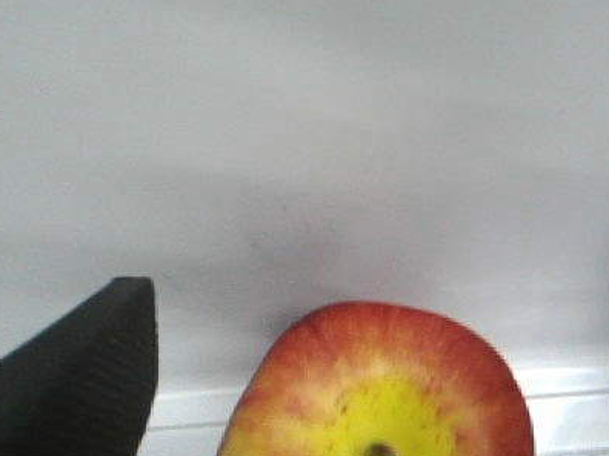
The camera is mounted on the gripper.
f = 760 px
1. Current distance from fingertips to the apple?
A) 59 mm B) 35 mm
A) 59 mm
